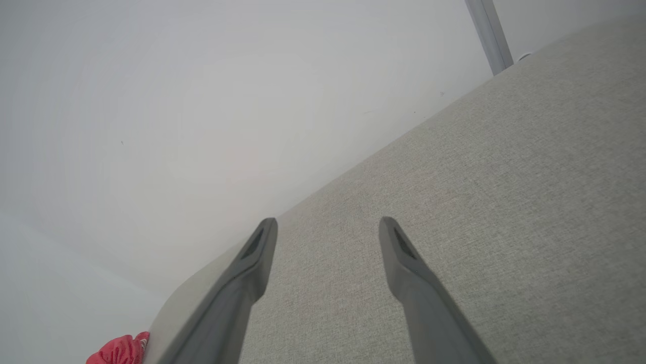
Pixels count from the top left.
> Tell me whether point [81, 145] is closer to the camera than point [424, 79].
Nope.
> Can you tell how far the garment at [121, 350] is from the camera?
455 mm.
> Which of the post at [487, 35] and point [589, 159] is at the greater distance from the camera?
The post at [487, 35].
> Out of point [241, 149] and point [247, 264], which one is the farther away?
Point [241, 149].
> I'd like the distance from the camera to point [216, 104].
554 mm.
> Based on this photo, what's the distance between the post at [487, 35] and the garment at [121, 350]?
943 mm.
> Tell me how far it is between point [112, 199] and point [241, 149].
434 mm.
> depth of point [112, 199]
700 mm.
